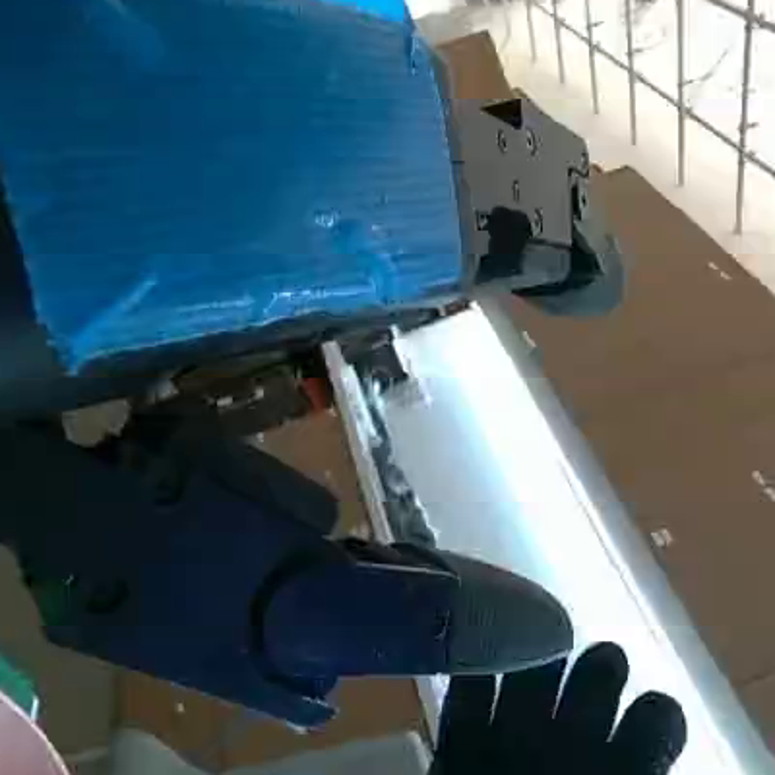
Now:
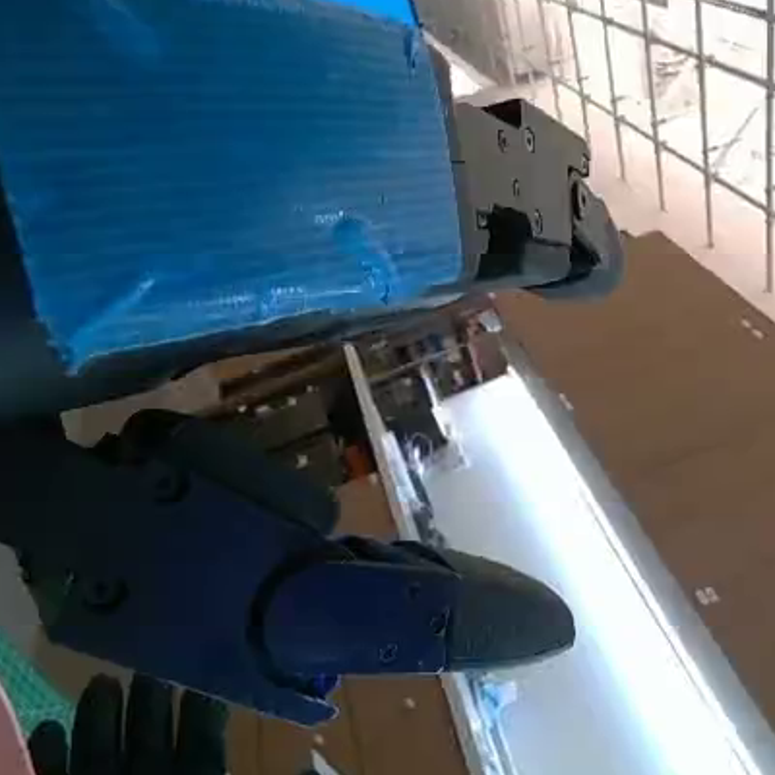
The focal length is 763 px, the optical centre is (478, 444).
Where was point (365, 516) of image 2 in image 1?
[323, 453]
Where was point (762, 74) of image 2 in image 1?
[742, 4]
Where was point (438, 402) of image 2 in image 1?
[400, 335]
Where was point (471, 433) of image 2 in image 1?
[433, 369]
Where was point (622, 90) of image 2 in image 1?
[599, 15]
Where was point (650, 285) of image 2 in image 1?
[618, 223]
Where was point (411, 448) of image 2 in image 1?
[371, 382]
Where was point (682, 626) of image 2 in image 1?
[637, 566]
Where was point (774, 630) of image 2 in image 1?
[725, 572]
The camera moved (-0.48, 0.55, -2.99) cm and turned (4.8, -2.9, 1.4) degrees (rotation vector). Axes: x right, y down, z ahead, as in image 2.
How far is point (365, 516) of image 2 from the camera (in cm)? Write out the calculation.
Match in image 1: (323, 453)
Lens distortion: small
With the camera's turn undone = (323, 453) rotated by (-4.8, 2.9, -1.4) degrees = (363, 520)
Parallax in y = 520 - 516 = 4 px, too small to triangulate
Depth by eye: about 265.5 cm
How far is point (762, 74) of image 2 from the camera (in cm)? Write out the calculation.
Match in image 1: (742, 4)
Lens distortion: small
With the camera's turn undone = (742, 4) rotated by (-4.8, 2.9, -1.4) degrees = (764, 72)
Parallax in x = 764 - 762 = 2 px, too small to triangulate
Depth by eye: about 383.2 cm
